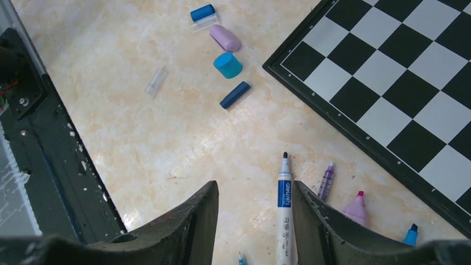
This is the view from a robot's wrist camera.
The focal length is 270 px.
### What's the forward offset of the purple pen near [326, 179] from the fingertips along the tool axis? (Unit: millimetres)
Roughly 72 mm

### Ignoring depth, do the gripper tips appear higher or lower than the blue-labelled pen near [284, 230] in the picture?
Higher

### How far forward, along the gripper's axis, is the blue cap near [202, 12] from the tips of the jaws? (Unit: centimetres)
Roughly 29.4 cm

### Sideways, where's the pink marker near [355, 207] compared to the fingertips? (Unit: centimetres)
9.3 cm right

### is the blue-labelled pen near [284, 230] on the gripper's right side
Yes

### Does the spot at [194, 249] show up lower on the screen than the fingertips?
Yes

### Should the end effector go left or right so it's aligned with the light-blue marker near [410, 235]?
Right

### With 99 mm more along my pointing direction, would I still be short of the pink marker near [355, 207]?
No

